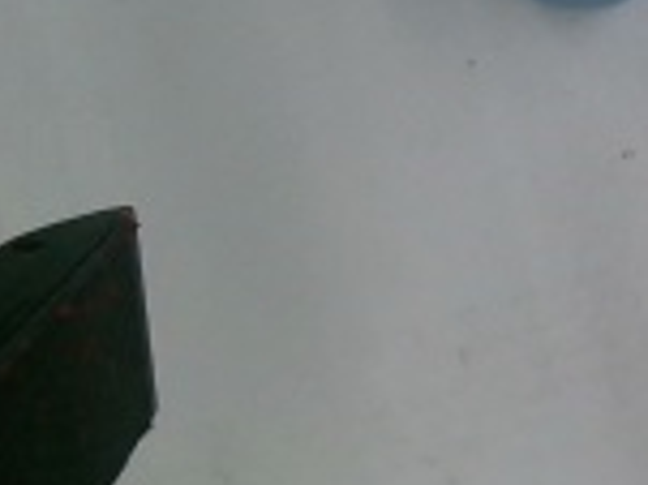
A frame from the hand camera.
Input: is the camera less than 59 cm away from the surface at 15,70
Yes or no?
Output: Yes.
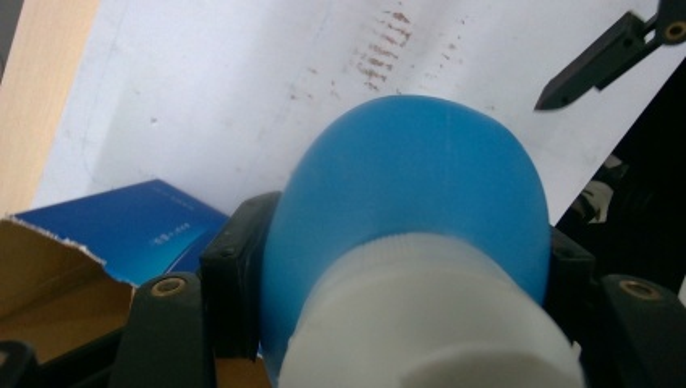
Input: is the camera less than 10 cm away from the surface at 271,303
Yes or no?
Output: Yes.
